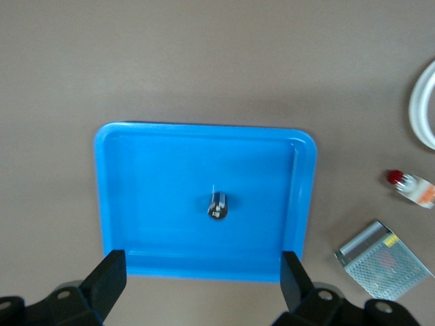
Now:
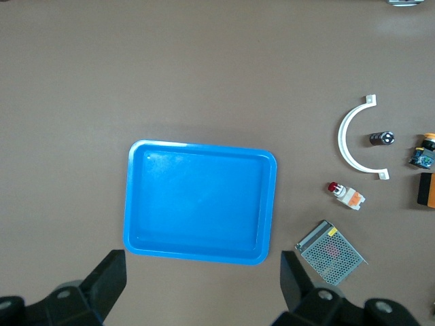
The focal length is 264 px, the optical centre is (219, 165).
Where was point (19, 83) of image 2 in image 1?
out of view
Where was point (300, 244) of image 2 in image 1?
[341, 252]
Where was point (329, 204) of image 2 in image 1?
[386, 199]
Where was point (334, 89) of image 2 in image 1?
[416, 20]
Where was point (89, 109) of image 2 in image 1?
[25, 75]
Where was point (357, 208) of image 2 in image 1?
[429, 206]
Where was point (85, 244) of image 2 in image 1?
[58, 259]
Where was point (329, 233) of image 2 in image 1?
[387, 243]
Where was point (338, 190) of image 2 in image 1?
[403, 182]
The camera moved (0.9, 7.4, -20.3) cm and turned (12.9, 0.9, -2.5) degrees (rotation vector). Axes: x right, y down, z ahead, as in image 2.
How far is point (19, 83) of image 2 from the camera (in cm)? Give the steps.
In image 1: out of view, so can't triangulate
Depth by eye ≈ 61.5 cm
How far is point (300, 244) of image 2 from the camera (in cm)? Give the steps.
In image 1: (341, 252)
Lens distortion: small
Corrected for the turn = (341, 252) rotated by (-12.9, -0.9, 2.5) degrees = (344, 330)
Shift in y = 330 - 244 = 86 px
Pixels from centre = 330 - 165 = 165 px
Depth = (focal length * move down - pixels from centre * move ahead) / shift = (264 * 7.4 - 165 * (-20.3)) / 86 = (1953.6 - (-3349.5)) / 86 = 5303.1 / 86 = 61.7 cm
